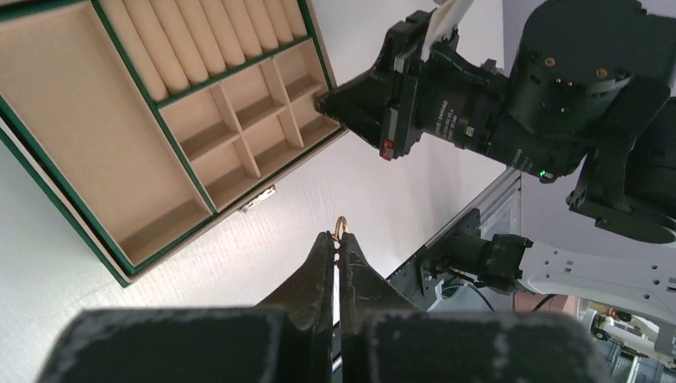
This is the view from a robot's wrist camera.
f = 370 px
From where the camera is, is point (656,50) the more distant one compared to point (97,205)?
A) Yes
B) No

B

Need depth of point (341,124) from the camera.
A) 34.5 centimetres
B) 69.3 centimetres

A

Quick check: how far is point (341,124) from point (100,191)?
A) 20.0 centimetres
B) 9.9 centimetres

A

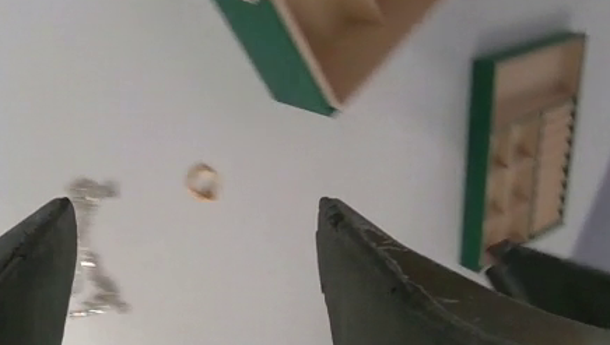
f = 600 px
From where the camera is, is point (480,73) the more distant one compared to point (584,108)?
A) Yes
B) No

B

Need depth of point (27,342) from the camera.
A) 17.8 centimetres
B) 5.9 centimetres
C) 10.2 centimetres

C

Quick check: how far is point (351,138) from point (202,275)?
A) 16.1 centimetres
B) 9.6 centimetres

A

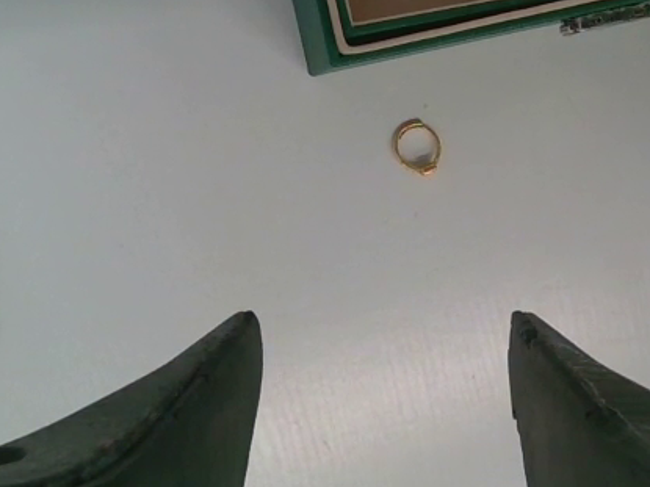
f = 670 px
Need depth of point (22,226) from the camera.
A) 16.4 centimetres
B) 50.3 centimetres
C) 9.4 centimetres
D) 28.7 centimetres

D

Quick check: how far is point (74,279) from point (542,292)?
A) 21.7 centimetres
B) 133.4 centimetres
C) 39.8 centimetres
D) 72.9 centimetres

A

